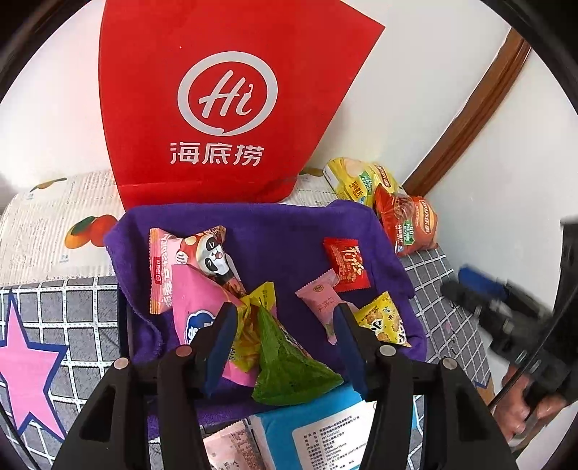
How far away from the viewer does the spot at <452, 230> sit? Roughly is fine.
Roughly 0.51 meters
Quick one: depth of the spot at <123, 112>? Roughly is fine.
Roughly 0.12 meters
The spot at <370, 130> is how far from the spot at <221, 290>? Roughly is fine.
Roughly 0.41 meters
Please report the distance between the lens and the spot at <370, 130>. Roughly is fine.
Roughly 0.38 meters
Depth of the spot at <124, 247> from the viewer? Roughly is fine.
Roughly 0.17 meters
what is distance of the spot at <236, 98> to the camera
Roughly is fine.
Roughly 0.15 meters
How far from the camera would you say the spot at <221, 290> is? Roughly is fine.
Roughly 0.17 meters
